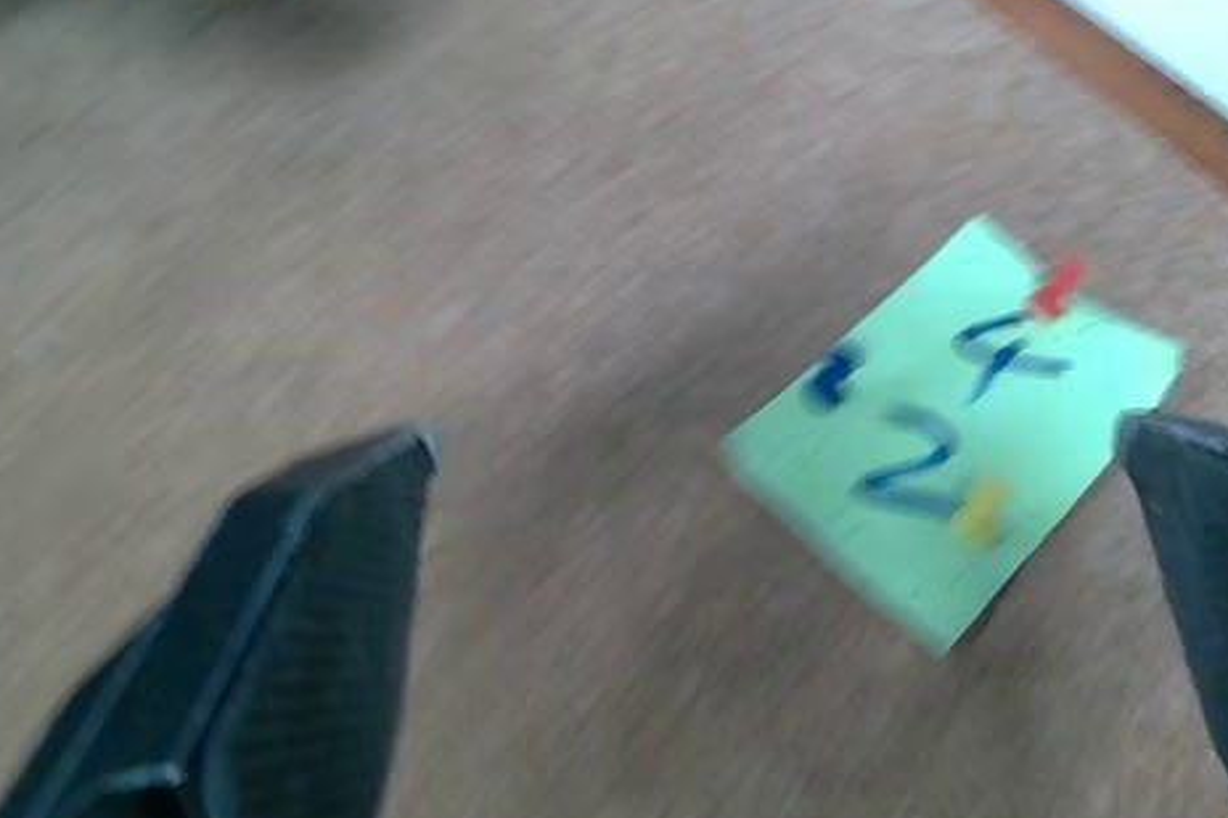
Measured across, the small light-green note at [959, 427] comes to 52 mm.
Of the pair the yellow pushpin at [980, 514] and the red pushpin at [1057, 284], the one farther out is the red pushpin.
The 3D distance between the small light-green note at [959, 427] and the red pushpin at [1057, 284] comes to 42 mm.
